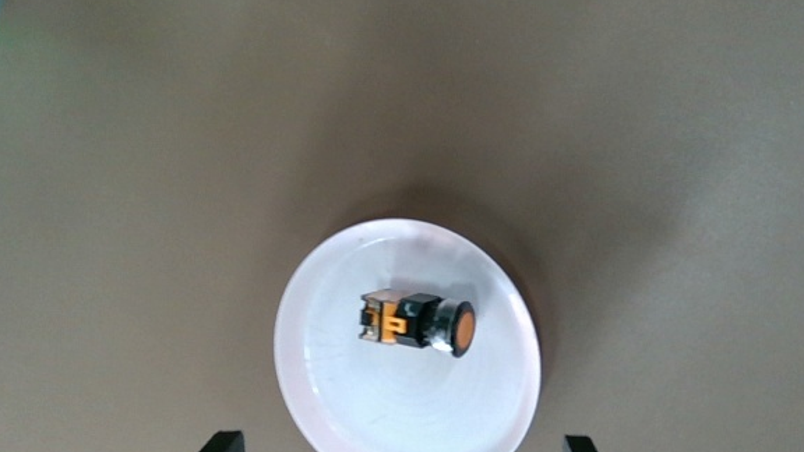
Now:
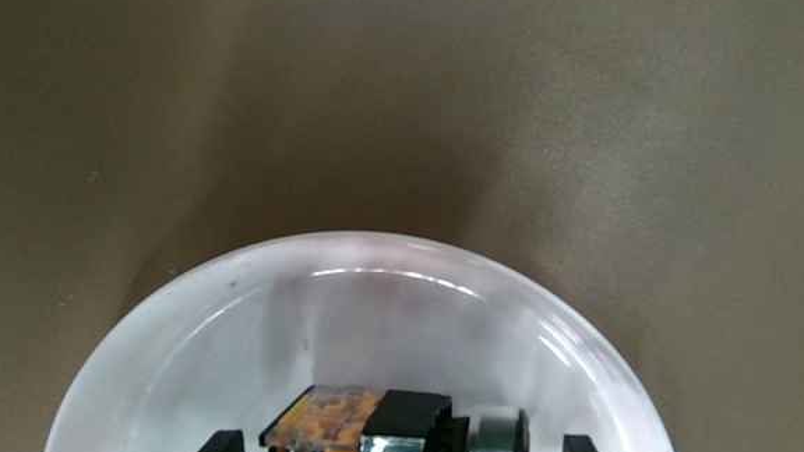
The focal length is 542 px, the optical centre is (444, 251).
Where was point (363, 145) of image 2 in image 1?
[421, 184]
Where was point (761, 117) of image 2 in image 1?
[600, 184]
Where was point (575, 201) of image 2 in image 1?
[511, 216]
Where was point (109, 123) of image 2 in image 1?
[322, 167]
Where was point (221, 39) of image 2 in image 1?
[369, 136]
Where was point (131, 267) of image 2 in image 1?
[322, 228]
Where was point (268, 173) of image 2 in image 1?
[381, 193]
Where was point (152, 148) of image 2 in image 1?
[337, 179]
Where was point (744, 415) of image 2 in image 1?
[590, 331]
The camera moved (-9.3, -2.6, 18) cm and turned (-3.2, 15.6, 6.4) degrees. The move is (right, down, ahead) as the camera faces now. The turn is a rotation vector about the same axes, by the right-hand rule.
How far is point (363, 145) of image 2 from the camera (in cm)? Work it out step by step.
Match in image 1: (421, 184)
Lens distortion: small
Without the rotation = (421, 184) rotated by (3.2, -15.6, -6.4) degrees = (257, 160)
Disparity in x = 257 - 363 = -106 px
Pixels from centre = 257 - 444 = -187 px
Depth = (focal length · move right - pixels from centre · move ahead) / disparity = (542 · (-9.3) - (-187) · 18) / (-106) = (-5040.6 - (-3366)) / (-106) = -1674.6 / (-106) = 15.8 cm
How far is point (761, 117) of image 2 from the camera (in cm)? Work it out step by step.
Match in image 1: (600, 184)
Lens distortion: small
Without the rotation = (600, 184) rotated by (3.2, -15.6, -6.4) degrees = (440, 148)
Disparity in x = 440 - 761 = -321 px
Pixels from centre = 440 - 444 = -4 px
Depth = (focal length · move right - pixels from centre · move ahead) / disparity = (542 · (-9.3) - (-4) · 18) / (-321) = (-5040.6 - (-72)) / (-321) = -4968.6 / (-321) = 15.5 cm
